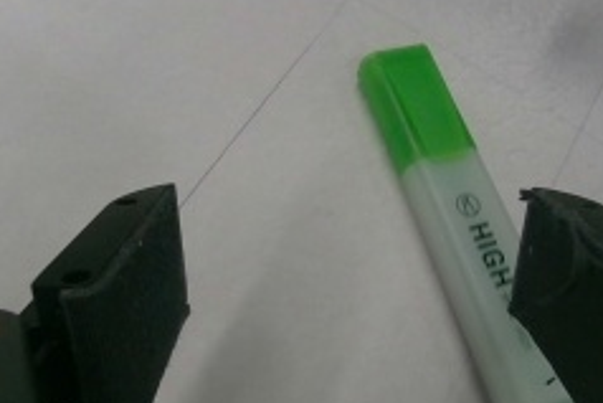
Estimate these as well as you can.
Query: will need to grip the green cap at column 416, row 100, how wide is it
Answer in centimetres. Use a full sentence.
Result: Width-wise, the green cap at column 416, row 100 comes in at 2.3 cm.
Query: So how far away from us is the pale barrel at column 487, row 277 in this picture (centimetres)? Use a full sentence.
Result: From where the picture was taken, the pale barrel at column 487, row 277 is about 14.8 cm away.
Query: Please report the distance between the lens and the green cap at column 416, row 100. Answer in centimetres. Use a full sentence.
Result: The green cap at column 416, row 100 sits 16.3 cm from the camera.
